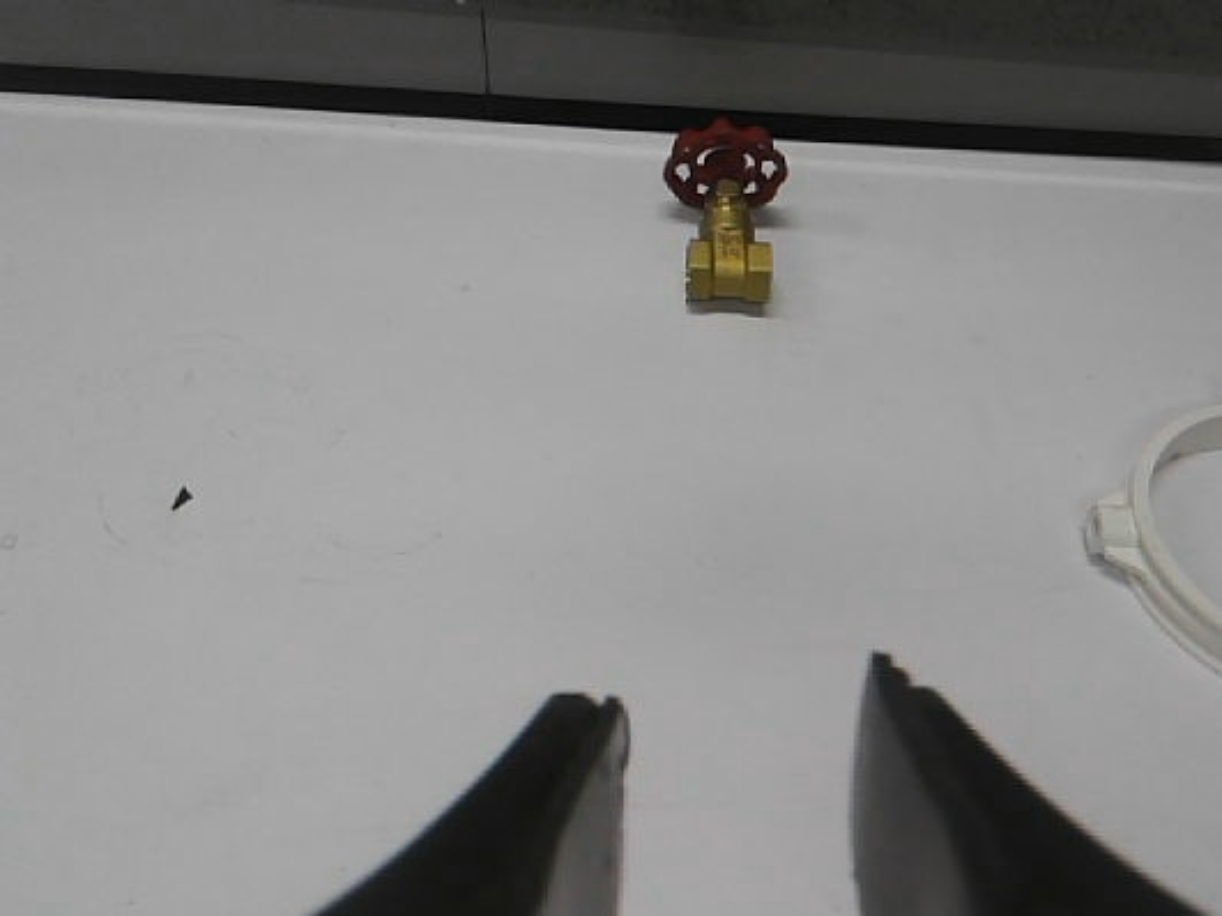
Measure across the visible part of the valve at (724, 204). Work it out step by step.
True size ≈ 7.5 cm
Edge pixels: (721, 299), (728, 119)
Size in pixels = sqrt((728 - 721)^2 + (299 - 119)^2) = 180 px
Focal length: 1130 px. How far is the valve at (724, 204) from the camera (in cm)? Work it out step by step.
Distance = focal length * true size / size in pixels = 1130 * 7.5 / 180 = 47.1 cm
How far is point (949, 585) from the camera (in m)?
0.390
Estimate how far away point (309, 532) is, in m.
0.378
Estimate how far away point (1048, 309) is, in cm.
48.6
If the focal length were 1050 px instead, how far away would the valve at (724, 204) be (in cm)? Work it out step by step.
Distance = focal length * true size / size in pixels = 1050 * 7.5 / 180 = 43.8 cm
